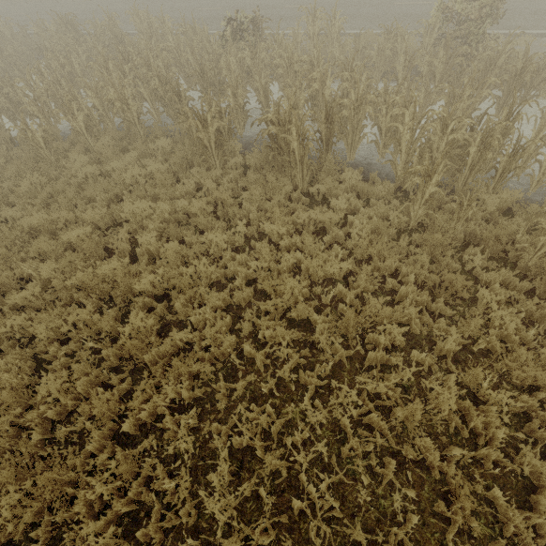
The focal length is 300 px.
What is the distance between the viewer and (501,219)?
20.0 ft

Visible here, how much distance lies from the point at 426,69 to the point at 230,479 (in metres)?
11.9

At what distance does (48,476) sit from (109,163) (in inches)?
307

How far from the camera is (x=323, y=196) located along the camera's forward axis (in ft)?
24.4

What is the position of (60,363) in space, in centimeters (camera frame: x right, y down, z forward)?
(-369, 157, 528)

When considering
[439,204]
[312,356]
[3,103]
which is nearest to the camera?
[312,356]

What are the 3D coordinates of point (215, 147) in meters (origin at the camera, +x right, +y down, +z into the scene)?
(-1.48, -3.23, 7.75)

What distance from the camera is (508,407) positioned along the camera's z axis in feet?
13.3

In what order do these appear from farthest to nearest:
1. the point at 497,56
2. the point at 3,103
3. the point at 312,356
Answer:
the point at 3,103, the point at 497,56, the point at 312,356

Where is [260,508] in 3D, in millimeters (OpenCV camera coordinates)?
(-161, 3047, 3908)

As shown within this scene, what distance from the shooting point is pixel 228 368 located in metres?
5.08

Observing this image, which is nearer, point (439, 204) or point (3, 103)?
point (439, 204)

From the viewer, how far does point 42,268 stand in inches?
250

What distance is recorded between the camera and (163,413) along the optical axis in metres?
4.50

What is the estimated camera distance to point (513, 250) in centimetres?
549

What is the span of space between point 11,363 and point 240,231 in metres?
4.74

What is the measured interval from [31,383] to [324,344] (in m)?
5.04

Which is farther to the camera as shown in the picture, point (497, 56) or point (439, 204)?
point (497, 56)

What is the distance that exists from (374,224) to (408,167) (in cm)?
202

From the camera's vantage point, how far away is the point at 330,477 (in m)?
4.02

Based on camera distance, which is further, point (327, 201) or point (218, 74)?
point (218, 74)

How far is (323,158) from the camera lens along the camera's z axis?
7.63 meters

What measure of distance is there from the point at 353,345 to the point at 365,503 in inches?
83.4
